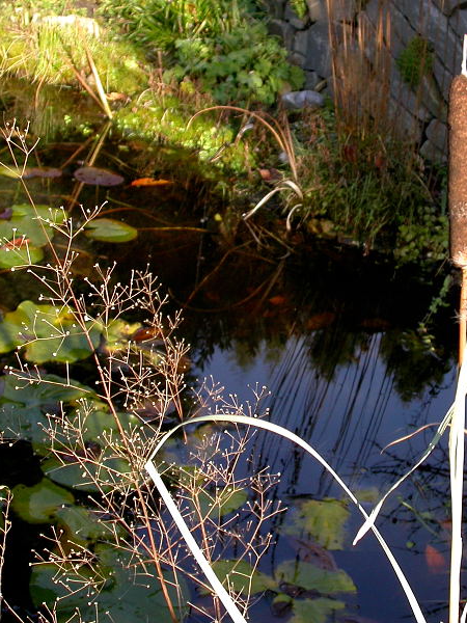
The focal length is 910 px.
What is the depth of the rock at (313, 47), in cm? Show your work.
Opposite edges: (322, 23), (322, 77)
Physical size ≈ 32.8 cm
Size in pixels = 77 - 23 = 54 px
Distance = focal length × physical size / size in pixels = 910 × 32.8 / 54 = 552.7 cm
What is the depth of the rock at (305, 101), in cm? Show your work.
Opposite edges: (281, 101), (323, 97)
Physical size ≈ 24.4 cm
Size in pixels = √((323 - 281)² + (101 - 97)²) = 42 px
Distance = focal length × physical size / size in pixels = 910 × 24.4 / 42 = 528.7 cm
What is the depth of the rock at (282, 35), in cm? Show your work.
Opposite edges: (267, 21), (293, 45)
Physical size ≈ 22.6 cm
Size in pixels = √((293 - 267)² + (45 - 21)²) = 35 px
Distance = focal length × physical size / size in pixels = 910 × 22.6 / 35 = 587.6 cm
